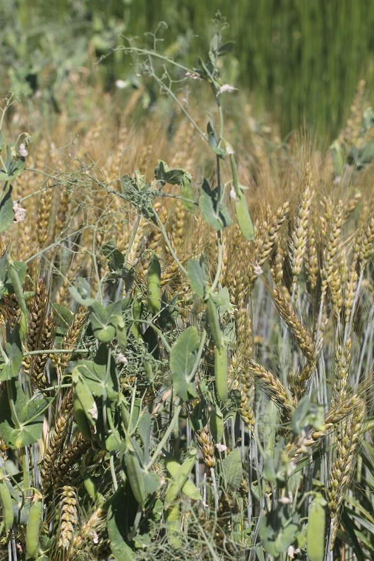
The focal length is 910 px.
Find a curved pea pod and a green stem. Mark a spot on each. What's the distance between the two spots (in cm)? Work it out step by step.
Curved pea pod: pixel (241, 203), depth ≈ 78.8 cm
Green stem: pixel (165, 436), depth ≈ 75.3 cm
Offset in the image plane ≈ 20.6 cm
Depth offset = 78.8 − 75.3 = 3.5 cm
Straight-line distance = √(offset in the image plane² + depth offset²) = √(20.6² + 3.5²) = 20.9 cm
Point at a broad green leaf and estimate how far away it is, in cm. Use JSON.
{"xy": [184, 363], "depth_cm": 77.8}
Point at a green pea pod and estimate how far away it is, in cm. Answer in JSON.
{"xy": [180, 478], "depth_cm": 77.0}
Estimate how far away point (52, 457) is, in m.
0.862
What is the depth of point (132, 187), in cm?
82.2
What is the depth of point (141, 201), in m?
0.819
